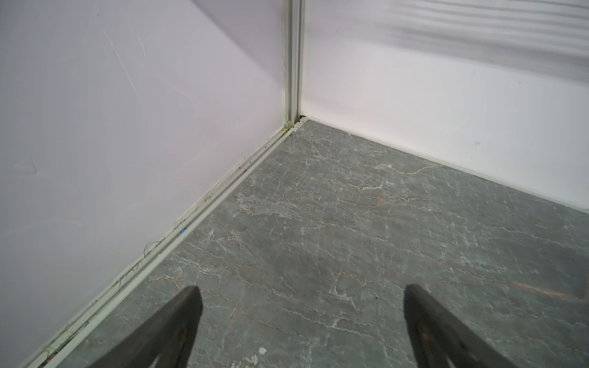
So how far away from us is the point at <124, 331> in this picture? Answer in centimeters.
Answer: 21.7 centimetres
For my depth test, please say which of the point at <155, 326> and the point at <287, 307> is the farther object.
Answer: The point at <287, 307>
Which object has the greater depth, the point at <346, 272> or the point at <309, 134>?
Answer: The point at <309, 134>
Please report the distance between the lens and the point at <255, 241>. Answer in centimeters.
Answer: 29.0 centimetres
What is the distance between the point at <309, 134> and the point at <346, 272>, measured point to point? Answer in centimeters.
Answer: 29.7 centimetres
